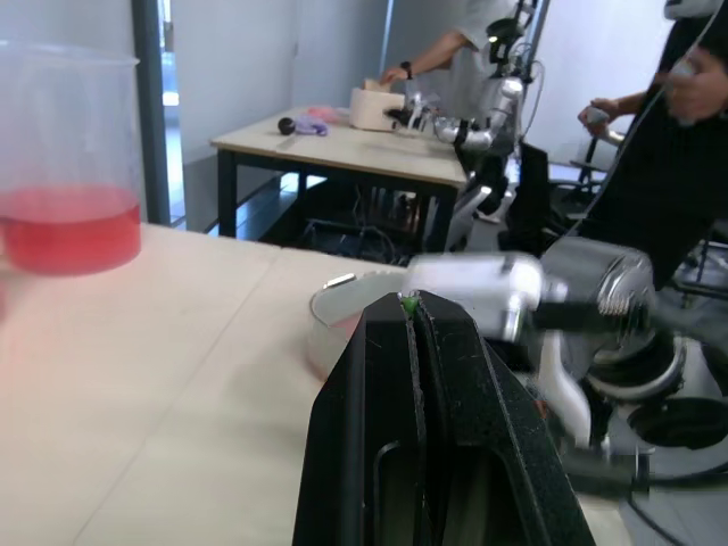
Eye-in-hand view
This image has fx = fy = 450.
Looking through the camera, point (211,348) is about 47.7 centimeters away.
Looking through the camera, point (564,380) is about 16.1 centimeters away.
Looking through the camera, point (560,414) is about 16.1 centimeters away.
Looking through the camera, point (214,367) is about 45.1 centimeters away.
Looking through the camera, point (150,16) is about 98.8 centimeters away.
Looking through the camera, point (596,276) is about 22.3 centimeters away.
